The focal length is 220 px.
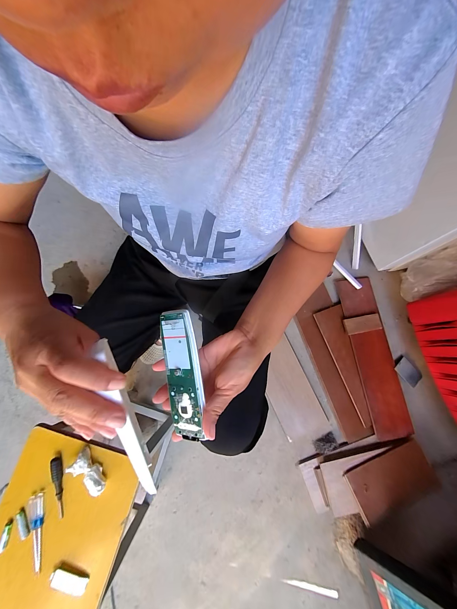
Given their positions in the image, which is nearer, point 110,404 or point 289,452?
point 110,404

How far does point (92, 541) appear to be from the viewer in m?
0.396

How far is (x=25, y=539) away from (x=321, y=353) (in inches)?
35.28

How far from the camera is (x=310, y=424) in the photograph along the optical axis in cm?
83.5

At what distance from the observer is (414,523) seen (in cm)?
74.8

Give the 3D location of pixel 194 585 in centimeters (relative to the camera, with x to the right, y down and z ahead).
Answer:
(-11.3, 92.7, 72.5)

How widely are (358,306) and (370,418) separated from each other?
425mm

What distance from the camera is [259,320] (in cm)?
29.5

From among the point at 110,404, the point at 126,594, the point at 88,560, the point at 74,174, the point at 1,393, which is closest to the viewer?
the point at 110,404

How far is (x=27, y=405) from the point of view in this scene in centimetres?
85.4

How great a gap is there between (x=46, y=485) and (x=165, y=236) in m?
0.513

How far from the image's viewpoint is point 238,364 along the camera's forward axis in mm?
266

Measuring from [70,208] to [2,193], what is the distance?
83.8 cm

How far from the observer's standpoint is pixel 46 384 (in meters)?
0.176

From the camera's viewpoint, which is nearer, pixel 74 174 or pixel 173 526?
pixel 74 174

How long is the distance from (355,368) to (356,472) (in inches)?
13.86

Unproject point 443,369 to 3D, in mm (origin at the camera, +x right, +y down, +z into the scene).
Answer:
(708, 214, 724)

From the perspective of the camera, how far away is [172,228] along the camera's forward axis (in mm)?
270

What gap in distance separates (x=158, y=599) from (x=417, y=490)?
0.941m

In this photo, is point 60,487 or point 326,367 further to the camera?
point 326,367

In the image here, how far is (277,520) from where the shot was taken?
2.548 feet

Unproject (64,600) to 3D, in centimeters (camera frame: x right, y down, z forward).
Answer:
(-27.8, 50.1, 37.1)

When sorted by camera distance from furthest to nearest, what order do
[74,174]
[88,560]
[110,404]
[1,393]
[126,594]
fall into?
[1,393] → [126,594] → [88,560] → [74,174] → [110,404]
